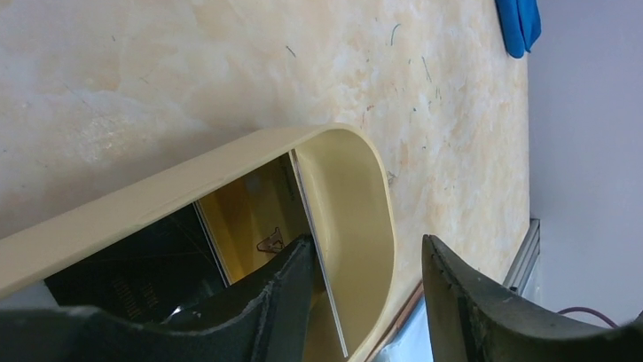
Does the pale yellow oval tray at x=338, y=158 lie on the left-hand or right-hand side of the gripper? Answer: Left, that's it.
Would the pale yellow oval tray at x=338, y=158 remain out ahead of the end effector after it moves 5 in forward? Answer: nope
